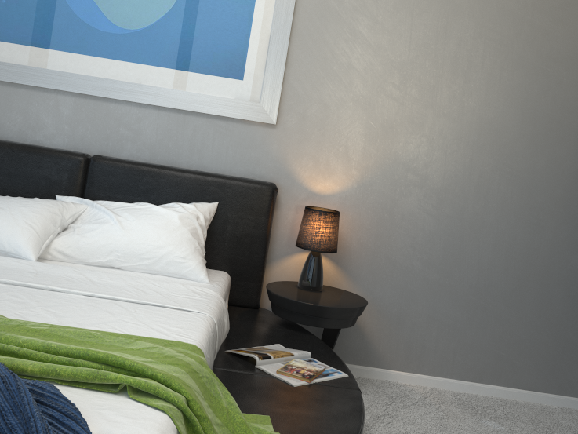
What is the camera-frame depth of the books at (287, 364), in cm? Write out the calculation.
Edges: (226, 350), (347, 376)
True span parallel to the image plane ≈ 48.1 cm
Span in the image = √((347 − 226)² + (376 − 350)²) = 124 px
Focal length ≈ 700 px
Distance = focal length × true span ÷ span in the image = 700 × 48.1 ÷ 124 = 271.5 cm
